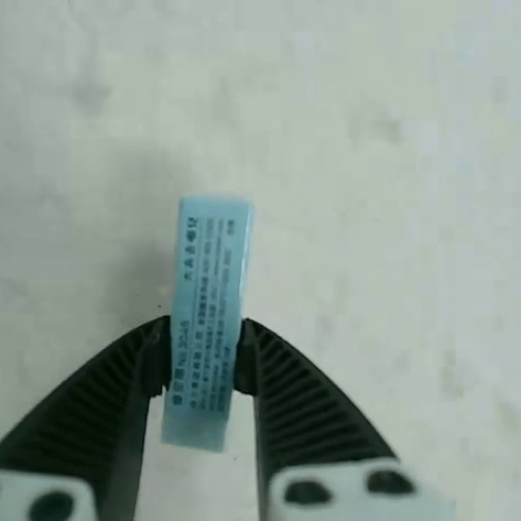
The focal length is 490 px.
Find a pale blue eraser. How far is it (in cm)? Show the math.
Location: (210, 256)
Edges: (193, 446), (216, 197)
Apparent span = √((216 − 193)² + (446 − 197)²) = 250 px
Real span ≈ 6.4 cm
Depth = focal length × real span / apparent span = 490 × 6.4 / 250 = 12.5 cm
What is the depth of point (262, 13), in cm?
13.7
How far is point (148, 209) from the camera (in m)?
0.140
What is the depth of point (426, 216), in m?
0.141
